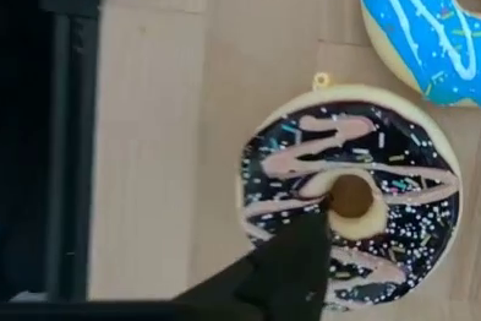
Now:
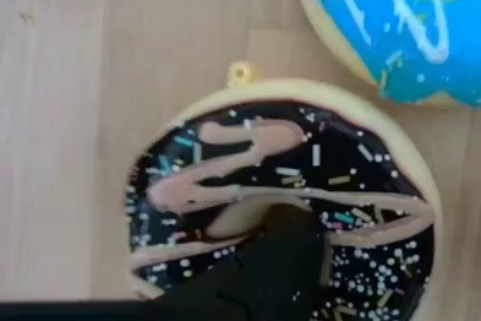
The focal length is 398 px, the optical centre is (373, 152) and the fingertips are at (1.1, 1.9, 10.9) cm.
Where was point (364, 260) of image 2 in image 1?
[412, 214]
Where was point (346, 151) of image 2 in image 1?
[402, 138]
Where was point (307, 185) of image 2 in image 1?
[374, 161]
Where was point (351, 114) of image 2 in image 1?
[405, 113]
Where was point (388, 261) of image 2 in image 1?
[429, 215]
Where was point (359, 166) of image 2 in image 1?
[410, 148]
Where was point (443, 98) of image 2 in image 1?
[468, 102]
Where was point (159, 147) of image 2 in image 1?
[268, 132]
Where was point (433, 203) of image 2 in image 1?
[458, 176]
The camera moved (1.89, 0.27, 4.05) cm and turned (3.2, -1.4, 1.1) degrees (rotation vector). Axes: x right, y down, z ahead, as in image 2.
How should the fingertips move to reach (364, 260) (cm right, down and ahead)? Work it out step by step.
Match in image 1: (412, 214)
Lens distortion: small
Corrected for the turn = (412, 214) rotated by (-3.2, 1.4, -1.1) degrees = (424, 236)
Disparity in x = 424 - 364 = 60 px
Pixels from centre = 424 - 373 = 51 px
Depth = (focal length * move right - pixels from centre * move ahead) / disparity = (398 * 1.89 - 51 * 4.05) / 60 = (752.22 - 206.55) / 60 = 545.67 / 60 = 9.1 cm
Right of the camera = (x - centre x) * depth / focal length = (364 - 373) * 9.1 / 398 = -0.2 cm
Down from the camera = (y - centre y) * depth / focal length = (260 - 152) * 9.1 / 398 = 2.5 cm
Offset = (right, down, depth) - fingertips = (-0.2, 2.5, 9.1) - (1.1, 1.9, 10.9) = (-1.3, 0.6, -1.8) cm
Between the fingers? yes
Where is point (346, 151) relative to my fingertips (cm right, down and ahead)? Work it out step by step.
Match in image 1: (402, 138)
Lens distortion: small
Corrected for the turn = (402, 138) rotated by (-3.2, 1.4, -1.1) degrees = (412, 160)
Disparity in x = 412 - 346 = 66 px
Pixels from centre = 412 - 373 = 39 px
Depth = (focal length * move right - pixels from centre * move ahead) / disparity = (398 * 1.89 - 39 * 4.05) / 66 = (752.22 - 157.95) / 66 = 594.27 / 66 = 9.0 cm
Right of the camera = (x - centre x) * depth / focal length = (346 - 373) * 9.0 / 398 = -0.6 cm
Down from the camera = (y - centre y) * depth / focal length = (151 - 152) * 9.0 / 398 = 0.0 cm
Offset = (right, down, depth) - fingertips = (-0.6, 0.0, 9.0) - (1.1, 1.9, 10.9) = (-1.7, -1.9, -1.9) cm
Between the fingers? no
